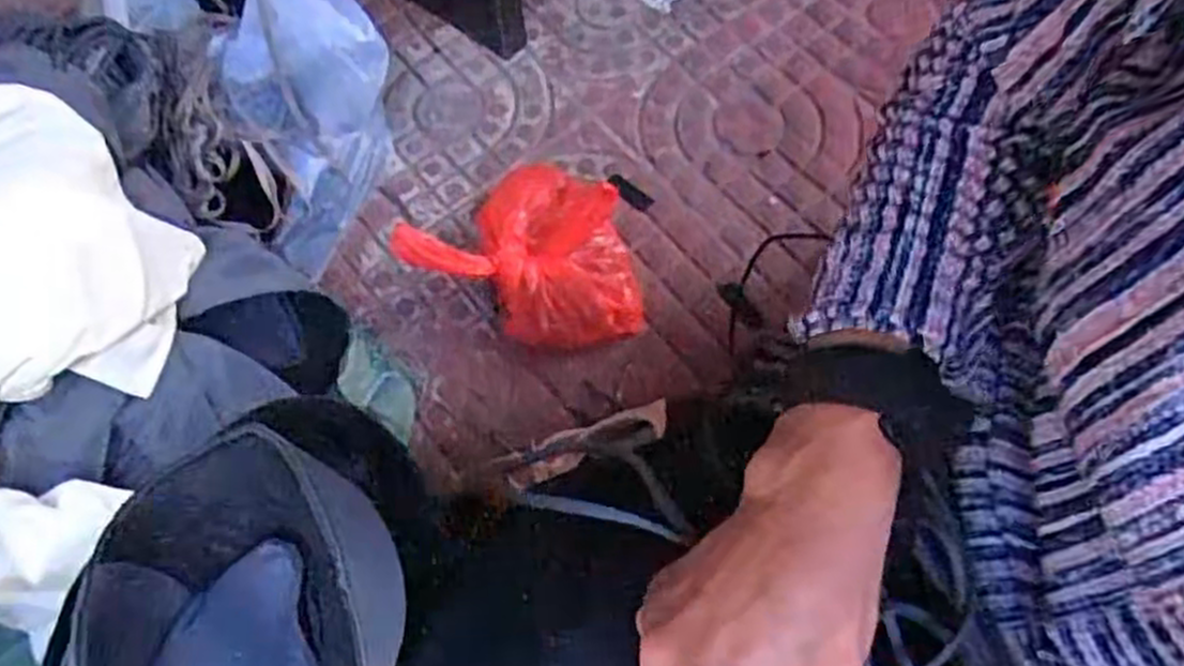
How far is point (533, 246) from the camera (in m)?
0.778
